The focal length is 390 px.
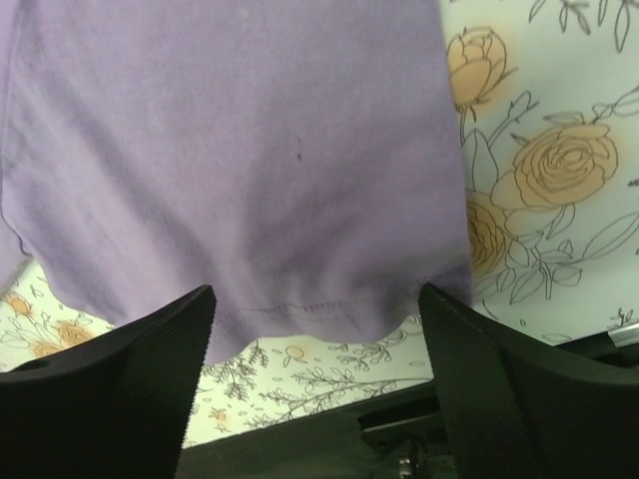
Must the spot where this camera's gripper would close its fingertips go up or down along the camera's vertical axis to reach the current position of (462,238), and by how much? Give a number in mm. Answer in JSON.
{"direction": "up", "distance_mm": 21}

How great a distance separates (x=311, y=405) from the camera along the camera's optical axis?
0.715 ft

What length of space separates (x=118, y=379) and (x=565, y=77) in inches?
5.03

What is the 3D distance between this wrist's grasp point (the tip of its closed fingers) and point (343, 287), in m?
0.014

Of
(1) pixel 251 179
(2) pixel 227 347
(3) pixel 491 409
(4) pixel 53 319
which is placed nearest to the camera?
(3) pixel 491 409

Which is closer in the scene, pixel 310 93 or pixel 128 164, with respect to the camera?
pixel 310 93

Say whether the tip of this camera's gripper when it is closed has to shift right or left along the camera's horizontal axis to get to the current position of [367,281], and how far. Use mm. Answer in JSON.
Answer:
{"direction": "right", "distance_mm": 20}

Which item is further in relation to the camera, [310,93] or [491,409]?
[310,93]

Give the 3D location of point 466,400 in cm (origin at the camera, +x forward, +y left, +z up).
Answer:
(10.4, -3.9, -4.2)

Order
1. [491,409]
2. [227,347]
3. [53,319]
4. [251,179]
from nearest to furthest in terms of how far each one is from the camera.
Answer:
1. [491,409]
2. [251,179]
3. [227,347]
4. [53,319]

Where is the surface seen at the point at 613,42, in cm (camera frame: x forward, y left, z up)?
(9.3, -7.0, 4.8)

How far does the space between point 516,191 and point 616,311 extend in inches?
2.48

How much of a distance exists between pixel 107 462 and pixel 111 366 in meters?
0.019

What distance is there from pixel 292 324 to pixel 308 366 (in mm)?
33

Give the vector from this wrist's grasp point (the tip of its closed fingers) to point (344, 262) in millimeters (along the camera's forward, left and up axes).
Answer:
(2, -11, 12)

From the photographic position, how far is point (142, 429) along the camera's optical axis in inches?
3.59

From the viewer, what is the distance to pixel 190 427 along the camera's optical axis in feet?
0.886

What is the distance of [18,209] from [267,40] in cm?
14.3

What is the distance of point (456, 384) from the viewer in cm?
11.1

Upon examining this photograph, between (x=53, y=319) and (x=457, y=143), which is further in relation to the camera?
(x=53, y=319)

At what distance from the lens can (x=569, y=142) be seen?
10.8 centimetres

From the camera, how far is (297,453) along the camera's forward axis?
25.6 centimetres

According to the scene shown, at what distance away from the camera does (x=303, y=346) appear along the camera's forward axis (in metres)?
0.189

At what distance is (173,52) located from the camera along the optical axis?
11.7 cm

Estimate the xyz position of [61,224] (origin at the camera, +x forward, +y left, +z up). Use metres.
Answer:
(0.174, 0.116, 0.009)

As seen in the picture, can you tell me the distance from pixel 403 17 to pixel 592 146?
63mm

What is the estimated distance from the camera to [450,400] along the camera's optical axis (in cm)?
11.6
